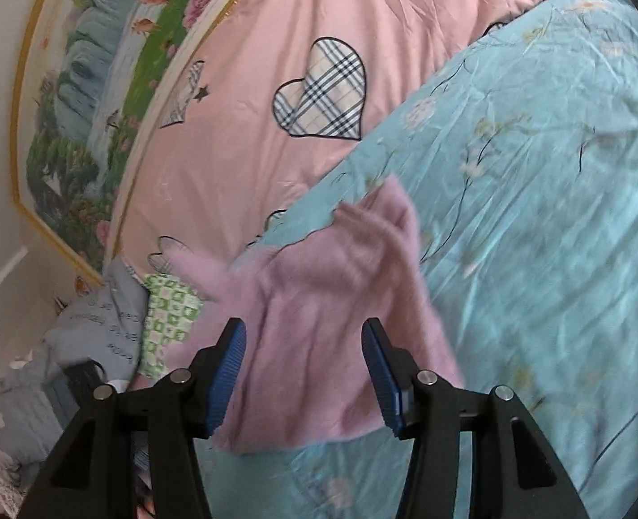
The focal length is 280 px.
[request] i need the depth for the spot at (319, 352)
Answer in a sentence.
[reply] In this image, the depth of the spot at (319, 352) is roughly 0.259 metres.
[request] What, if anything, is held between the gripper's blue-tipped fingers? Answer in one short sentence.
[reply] The gripper isn't holding anything, though a pink cloth lies in front of it.
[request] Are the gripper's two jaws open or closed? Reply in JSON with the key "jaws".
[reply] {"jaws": "open"}
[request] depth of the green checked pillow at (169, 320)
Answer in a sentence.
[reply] Looking through the camera, the green checked pillow at (169, 320) is about 0.712 metres away.
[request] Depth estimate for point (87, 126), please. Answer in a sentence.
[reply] By my estimate, point (87, 126) is 0.673 metres from the camera.
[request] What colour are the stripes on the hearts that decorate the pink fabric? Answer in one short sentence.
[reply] The large heart on the pink fabric has a plaid pattern of dark lines on a pale background, rather than plain stripes.
